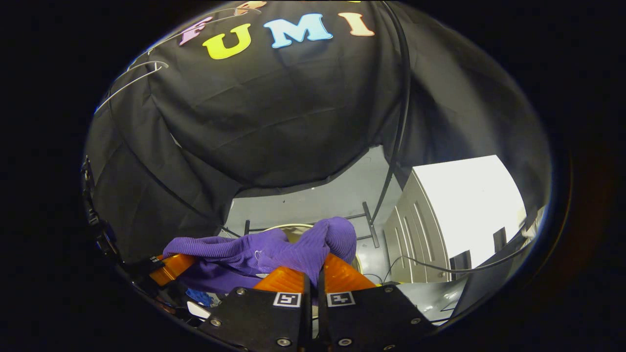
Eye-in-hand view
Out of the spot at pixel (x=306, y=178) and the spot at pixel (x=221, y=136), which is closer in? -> the spot at pixel (x=221, y=136)
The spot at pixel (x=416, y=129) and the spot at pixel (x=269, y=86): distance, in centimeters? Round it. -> 96 cm
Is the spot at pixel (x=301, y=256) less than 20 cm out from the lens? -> yes
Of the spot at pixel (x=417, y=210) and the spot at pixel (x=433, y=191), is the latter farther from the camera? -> no
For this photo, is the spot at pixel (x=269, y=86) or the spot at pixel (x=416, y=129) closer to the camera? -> the spot at pixel (x=269, y=86)
